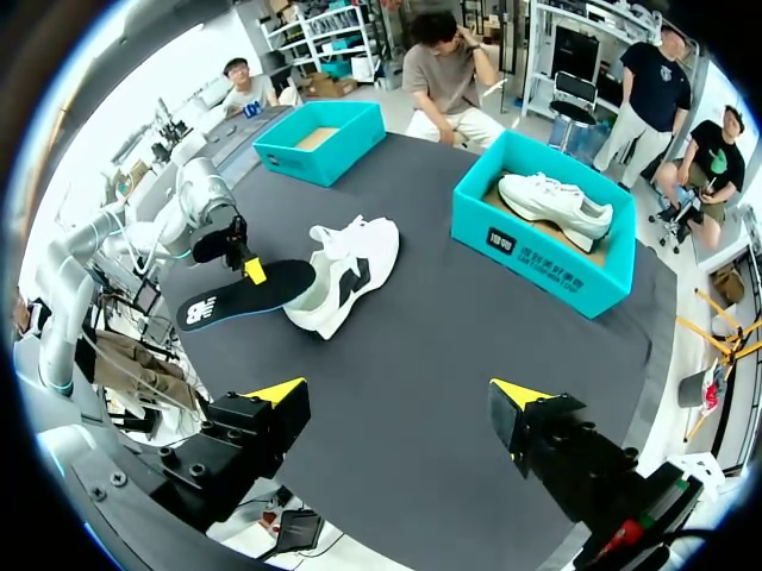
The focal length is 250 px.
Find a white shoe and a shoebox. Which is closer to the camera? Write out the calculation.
White shoe: at (353, 264), depth ≈ 45.4 cm
Shoebox: at (593, 280), depth ≈ 34.0 cm
Compare the depths: 34.0 < 45.4
Answer: shoebox
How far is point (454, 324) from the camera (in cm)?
46.2
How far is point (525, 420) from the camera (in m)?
0.077
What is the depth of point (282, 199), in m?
0.689
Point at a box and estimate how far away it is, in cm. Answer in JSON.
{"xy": [318, 163], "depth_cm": 58.7}
